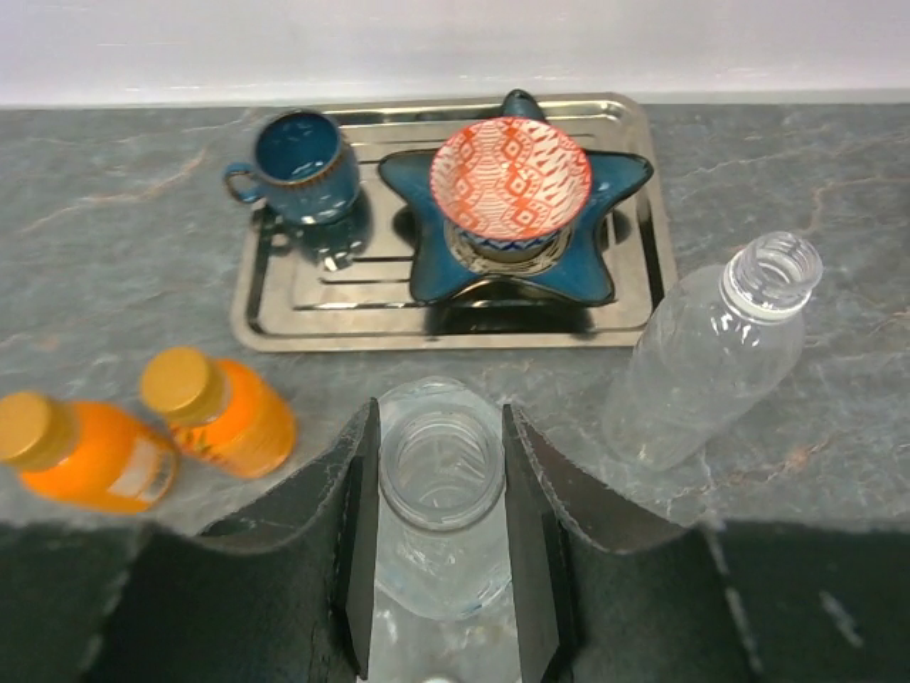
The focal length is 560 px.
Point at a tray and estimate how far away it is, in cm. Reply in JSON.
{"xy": [336, 299], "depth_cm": 44.9}
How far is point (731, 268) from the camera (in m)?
0.22
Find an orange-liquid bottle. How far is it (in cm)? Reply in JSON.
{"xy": [229, 420], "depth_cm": 32.1}
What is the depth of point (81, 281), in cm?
47.5
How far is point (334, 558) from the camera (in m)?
0.08
